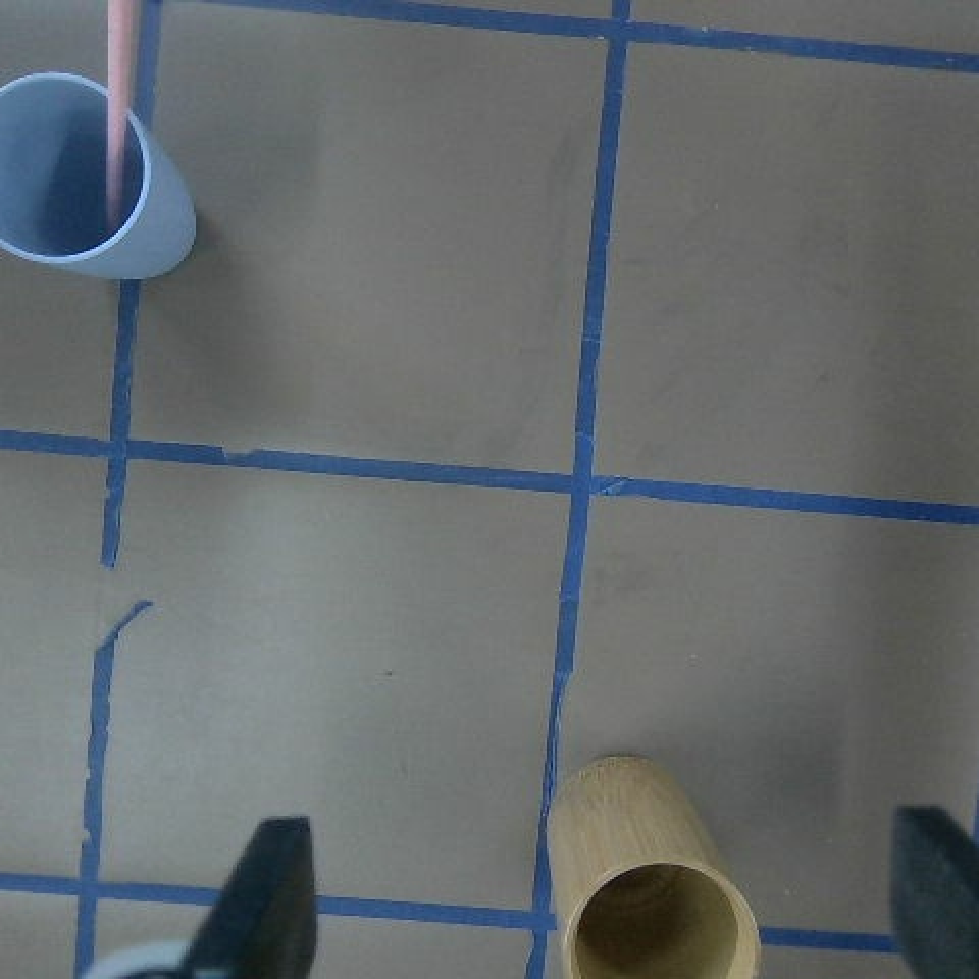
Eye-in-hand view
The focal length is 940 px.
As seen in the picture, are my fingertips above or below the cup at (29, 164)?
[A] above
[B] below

B

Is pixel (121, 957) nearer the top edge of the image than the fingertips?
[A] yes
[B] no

B

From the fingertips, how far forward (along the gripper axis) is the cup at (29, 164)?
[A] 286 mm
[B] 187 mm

A

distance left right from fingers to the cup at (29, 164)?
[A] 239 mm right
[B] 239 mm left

B

